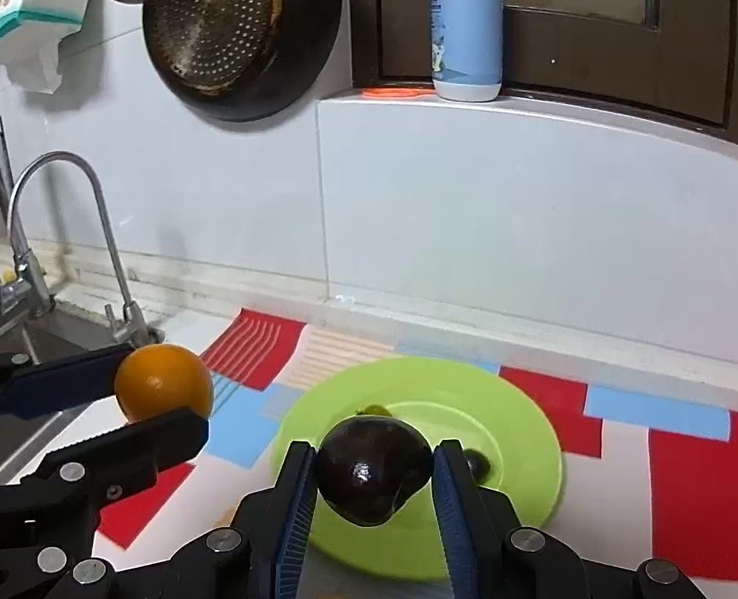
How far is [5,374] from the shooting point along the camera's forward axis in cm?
11.6

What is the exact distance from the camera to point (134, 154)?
49.3 centimetres

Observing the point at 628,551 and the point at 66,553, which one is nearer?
the point at 66,553

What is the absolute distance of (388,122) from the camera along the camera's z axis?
36.7cm

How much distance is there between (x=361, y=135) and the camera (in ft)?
1.25

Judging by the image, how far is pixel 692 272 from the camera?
0.32 metres

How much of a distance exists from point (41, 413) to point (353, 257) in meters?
0.35

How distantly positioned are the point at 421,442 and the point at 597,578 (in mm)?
58

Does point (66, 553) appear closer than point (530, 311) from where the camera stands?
Yes

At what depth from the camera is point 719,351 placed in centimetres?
33.3

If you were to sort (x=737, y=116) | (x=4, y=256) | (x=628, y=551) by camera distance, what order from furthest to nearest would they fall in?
(x=4, y=256) > (x=737, y=116) > (x=628, y=551)

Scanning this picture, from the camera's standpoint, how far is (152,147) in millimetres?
478

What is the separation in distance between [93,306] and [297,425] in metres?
0.43

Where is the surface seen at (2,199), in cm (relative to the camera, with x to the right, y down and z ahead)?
(-53.2, -15.6, 49.8)

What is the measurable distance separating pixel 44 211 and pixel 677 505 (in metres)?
0.94

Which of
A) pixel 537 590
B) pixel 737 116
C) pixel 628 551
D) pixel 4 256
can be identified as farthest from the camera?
pixel 4 256

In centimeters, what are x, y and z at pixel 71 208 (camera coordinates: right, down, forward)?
(-46.5, -15.0, 59.8)

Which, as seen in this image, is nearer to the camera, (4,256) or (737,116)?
(737,116)

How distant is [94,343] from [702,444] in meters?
0.70

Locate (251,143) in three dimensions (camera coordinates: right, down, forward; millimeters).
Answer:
(-116, -156, 427)

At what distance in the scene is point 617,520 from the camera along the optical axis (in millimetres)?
273

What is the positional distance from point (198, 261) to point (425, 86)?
333 millimetres

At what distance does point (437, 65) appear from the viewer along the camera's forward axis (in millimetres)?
342
